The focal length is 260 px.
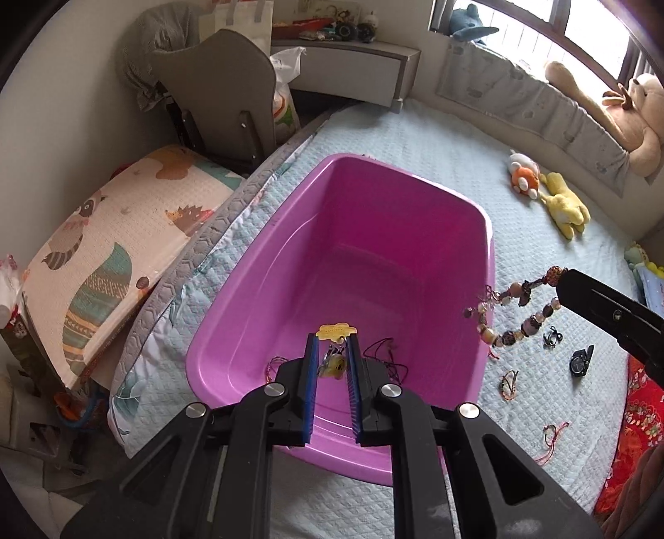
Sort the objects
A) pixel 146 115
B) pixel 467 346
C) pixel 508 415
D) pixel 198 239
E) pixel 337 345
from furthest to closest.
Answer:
pixel 146 115, pixel 198 239, pixel 508 415, pixel 467 346, pixel 337 345

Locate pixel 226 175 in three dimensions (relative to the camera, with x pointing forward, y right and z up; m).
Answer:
(0.647, -0.303, 0.294)

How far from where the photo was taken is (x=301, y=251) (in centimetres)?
35.6

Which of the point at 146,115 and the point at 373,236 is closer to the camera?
the point at 373,236

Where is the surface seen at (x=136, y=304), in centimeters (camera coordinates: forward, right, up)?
(38.9, -38.3, -5.3)

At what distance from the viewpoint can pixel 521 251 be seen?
522 mm

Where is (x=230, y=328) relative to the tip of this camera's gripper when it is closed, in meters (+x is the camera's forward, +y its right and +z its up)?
(0.101, -0.098, -0.014)

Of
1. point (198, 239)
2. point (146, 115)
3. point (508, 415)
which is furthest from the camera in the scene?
point (146, 115)

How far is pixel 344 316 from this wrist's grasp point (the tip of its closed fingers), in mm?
284

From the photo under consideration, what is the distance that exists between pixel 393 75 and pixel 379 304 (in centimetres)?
69.8

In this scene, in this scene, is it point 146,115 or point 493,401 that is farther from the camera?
point 146,115

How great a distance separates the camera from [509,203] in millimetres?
616

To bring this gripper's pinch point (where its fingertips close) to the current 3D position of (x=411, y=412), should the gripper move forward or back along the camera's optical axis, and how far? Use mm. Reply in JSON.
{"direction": "back", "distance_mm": 63}

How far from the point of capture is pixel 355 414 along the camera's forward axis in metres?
0.08

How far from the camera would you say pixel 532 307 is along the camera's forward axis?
0.45 m

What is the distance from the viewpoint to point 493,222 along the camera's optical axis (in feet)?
1.84

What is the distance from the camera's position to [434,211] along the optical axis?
1.147ft

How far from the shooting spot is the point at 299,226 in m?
0.32

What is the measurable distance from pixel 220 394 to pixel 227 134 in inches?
30.73

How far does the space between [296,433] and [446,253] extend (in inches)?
15.27

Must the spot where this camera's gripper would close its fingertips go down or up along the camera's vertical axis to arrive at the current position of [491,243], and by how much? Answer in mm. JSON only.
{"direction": "up", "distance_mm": 80}

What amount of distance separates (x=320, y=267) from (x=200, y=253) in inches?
9.89

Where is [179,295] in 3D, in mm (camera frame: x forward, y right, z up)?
(392, -269, -31)

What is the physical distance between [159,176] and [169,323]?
1.462 ft

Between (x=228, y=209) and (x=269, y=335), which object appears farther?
(x=228, y=209)

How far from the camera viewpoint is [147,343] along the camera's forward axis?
344 millimetres

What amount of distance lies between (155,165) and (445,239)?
0.78 meters
